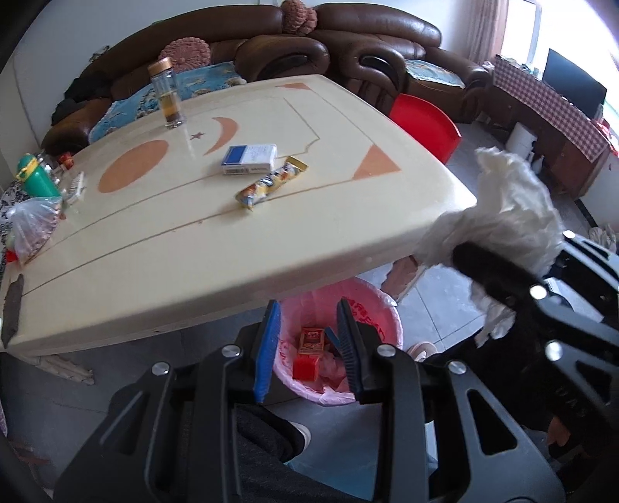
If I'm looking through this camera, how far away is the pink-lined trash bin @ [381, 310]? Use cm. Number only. 45.9
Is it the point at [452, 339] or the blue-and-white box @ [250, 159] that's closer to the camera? blue-and-white box @ [250, 159]
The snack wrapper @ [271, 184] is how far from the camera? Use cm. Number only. 32.3
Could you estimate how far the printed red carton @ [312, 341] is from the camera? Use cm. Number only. 57.2
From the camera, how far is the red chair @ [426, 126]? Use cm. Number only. 57.8
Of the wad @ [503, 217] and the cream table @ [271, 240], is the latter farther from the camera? Yes.
